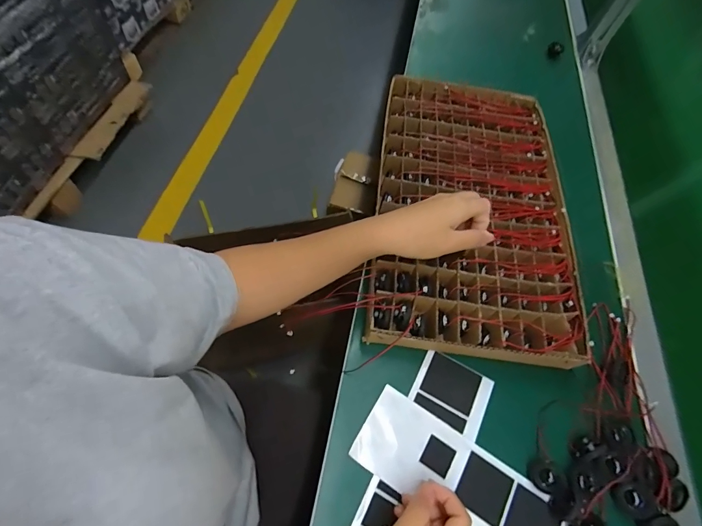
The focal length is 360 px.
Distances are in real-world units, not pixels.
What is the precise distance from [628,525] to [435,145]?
0.496 metres

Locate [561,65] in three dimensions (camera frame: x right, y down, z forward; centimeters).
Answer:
(43.3, -40.5, 74.3)

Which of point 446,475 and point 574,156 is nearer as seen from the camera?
point 446,475

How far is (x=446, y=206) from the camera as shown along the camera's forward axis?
0.325 meters

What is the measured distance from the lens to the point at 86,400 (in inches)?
7.26

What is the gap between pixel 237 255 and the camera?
0.380 m

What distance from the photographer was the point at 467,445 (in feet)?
1.247

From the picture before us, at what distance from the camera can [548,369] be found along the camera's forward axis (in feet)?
1.402

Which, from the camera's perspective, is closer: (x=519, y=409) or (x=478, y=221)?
(x=478, y=221)

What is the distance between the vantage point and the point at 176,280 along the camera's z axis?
0.283m

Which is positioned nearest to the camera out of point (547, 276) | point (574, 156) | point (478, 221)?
point (478, 221)

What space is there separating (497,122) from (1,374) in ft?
2.056

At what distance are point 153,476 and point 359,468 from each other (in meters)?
0.208

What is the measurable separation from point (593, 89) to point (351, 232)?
71.9 cm

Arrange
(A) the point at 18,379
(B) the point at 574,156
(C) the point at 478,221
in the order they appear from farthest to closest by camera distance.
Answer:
(B) the point at 574,156
(C) the point at 478,221
(A) the point at 18,379

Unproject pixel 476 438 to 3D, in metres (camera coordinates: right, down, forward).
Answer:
(0.133, 0.187, 0.386)

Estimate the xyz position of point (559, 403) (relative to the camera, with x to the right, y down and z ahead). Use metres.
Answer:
(0.236, 0.159, 0.410)

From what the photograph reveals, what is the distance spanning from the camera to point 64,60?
114.2cm

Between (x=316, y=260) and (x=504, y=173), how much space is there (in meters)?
0.330

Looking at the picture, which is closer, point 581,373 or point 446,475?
point 446,475

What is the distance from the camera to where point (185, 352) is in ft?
0.962

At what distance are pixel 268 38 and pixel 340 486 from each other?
2.216 m

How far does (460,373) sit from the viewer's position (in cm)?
42.1
